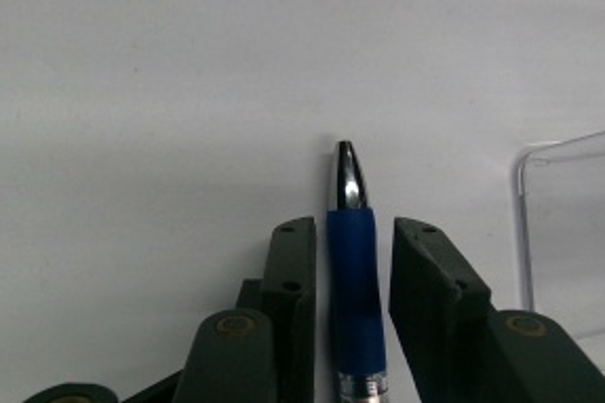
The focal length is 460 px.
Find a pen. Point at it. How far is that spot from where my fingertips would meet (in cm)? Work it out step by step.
Where the fingertips would meet: at (364, 279), depth ≈ 11.2 cm
Pen: at (355, 302), depth ≈ 10.0 cm
Ahead = object depth − fingertip depth = 10.0 − 11.2 = -1.2 cm
Right of the fingertips ≈ -0.3 cm
Down from the fingertips ≈ 0.4 cm
Total distance = √(ahead² + right² + down²) = √((-1.2)² + (-0.3)² + 0.4²) = 1.3 cm
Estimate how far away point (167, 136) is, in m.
0.101
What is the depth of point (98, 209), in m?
0.097
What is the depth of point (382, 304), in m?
0.110
